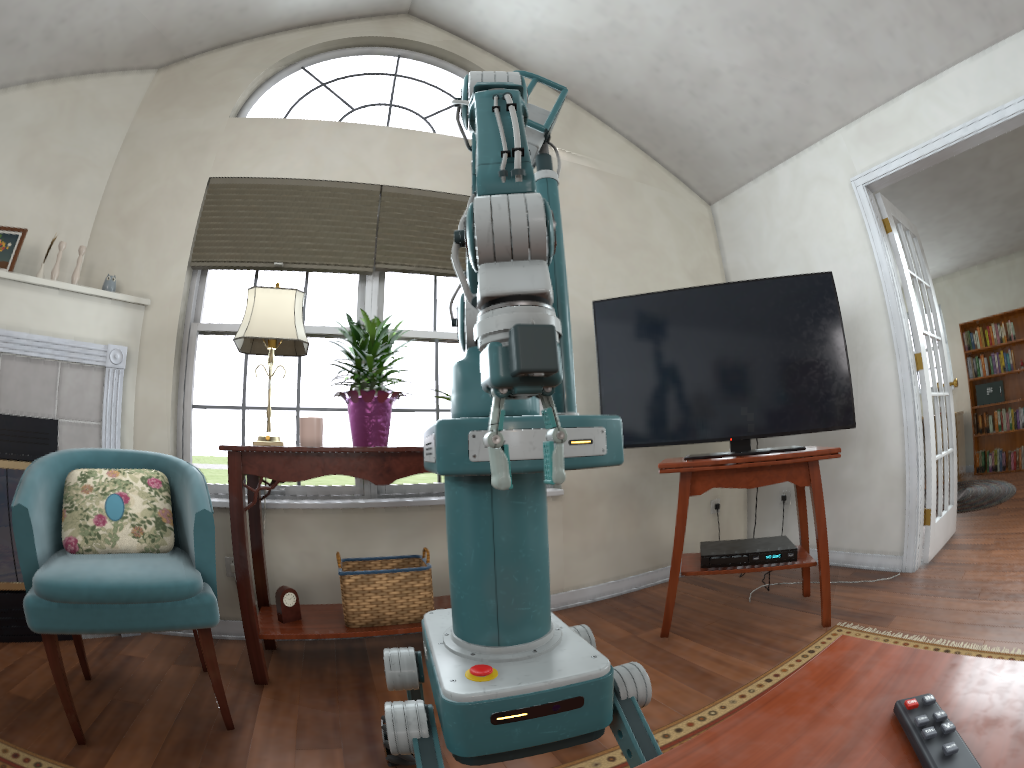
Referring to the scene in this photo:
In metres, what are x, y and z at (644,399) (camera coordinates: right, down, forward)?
(0.559, 0.065, 1.801)

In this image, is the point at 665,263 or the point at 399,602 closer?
the point at 399,602

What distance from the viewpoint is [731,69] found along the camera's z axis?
179.3 cm

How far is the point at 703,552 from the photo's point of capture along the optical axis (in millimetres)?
1571

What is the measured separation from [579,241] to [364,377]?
1419mm

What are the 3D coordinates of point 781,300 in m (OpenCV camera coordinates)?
(1.129, -0.350, 1.586)

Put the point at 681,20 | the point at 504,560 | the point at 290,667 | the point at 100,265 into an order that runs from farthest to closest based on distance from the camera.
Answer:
the point at 681,20
the point at 100,265
the point at 290,667
the point at 504,560

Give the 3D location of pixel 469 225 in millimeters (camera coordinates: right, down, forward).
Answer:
(-34, -127, 337)

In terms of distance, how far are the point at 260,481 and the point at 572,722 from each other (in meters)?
1.12

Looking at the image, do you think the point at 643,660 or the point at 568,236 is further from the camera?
the point at 568,236

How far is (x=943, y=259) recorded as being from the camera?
10.134 ft

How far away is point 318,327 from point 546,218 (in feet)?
5.57

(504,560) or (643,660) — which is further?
(643,660)

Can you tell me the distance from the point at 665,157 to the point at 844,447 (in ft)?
7.06

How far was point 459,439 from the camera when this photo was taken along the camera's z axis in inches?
23.33

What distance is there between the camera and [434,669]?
1.879 ft

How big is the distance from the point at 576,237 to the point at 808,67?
5.546 ft

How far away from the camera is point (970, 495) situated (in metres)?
2.26

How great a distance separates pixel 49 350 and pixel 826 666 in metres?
2.38

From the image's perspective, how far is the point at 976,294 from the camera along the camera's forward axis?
10.086ft

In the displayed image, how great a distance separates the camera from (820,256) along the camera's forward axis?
79.67 inches

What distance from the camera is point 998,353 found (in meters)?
2.71

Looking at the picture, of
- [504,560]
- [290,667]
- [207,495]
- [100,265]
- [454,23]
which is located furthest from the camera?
[454,23]
